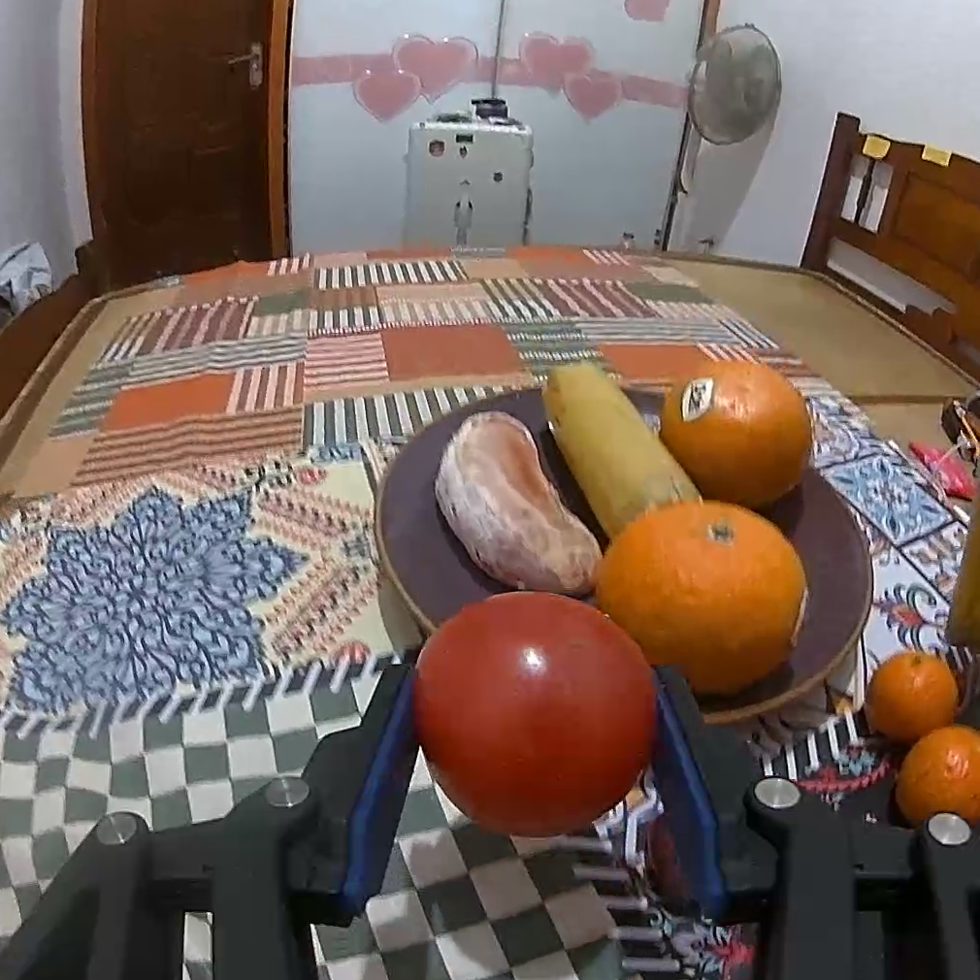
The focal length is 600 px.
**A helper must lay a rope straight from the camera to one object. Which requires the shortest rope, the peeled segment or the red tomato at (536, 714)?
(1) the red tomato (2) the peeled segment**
(1)

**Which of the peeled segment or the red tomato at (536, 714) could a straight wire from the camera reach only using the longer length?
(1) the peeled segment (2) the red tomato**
(1)

